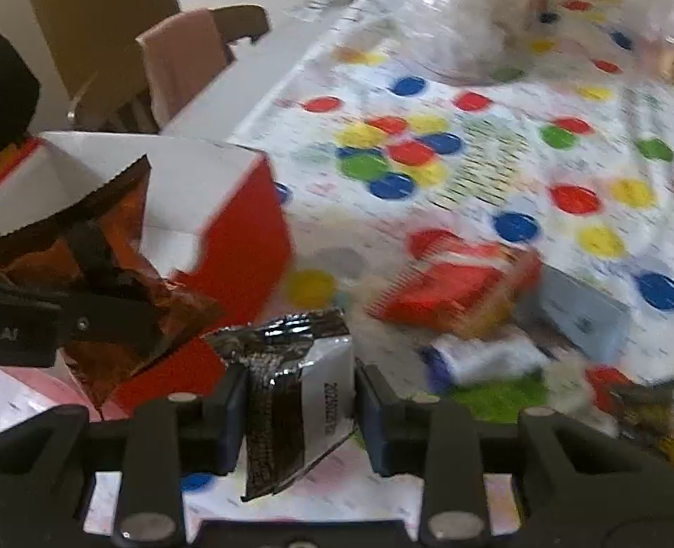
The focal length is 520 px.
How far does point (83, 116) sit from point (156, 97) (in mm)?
163

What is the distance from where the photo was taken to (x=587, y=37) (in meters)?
0.615

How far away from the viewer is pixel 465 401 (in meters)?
0.293

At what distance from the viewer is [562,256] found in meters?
0.377

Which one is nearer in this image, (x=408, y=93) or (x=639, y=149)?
(x=639, y=149)

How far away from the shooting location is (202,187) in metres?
0.400

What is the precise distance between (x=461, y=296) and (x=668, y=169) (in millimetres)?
295

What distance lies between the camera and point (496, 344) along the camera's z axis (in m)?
0.296

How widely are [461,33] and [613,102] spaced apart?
190 millimetres

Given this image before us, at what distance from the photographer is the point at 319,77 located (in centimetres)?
61.1

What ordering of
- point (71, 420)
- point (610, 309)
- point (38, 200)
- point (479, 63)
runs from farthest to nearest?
point (479, 63)
point (38, 200)
point (610, 309)
point (71, 420)

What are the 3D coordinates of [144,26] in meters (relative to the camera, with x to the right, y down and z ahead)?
(-0.939, -1.219, 2.249)

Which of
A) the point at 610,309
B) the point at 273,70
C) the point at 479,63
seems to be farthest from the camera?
the point at 273,70

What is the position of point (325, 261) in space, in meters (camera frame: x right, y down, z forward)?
(-0.009, -0.010, 0.409)

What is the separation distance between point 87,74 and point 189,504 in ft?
7.275

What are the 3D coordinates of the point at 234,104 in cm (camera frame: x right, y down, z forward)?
(-12.4, -20.7, 60.9)

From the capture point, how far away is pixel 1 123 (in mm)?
1471

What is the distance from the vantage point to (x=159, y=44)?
0.766 metres

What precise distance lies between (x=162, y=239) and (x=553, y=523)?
1.432 feet

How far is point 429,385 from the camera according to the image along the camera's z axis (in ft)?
1.044

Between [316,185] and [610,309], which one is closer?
[610,309]

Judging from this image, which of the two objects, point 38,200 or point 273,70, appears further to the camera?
point 273,70

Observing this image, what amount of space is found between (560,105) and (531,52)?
0.436ft
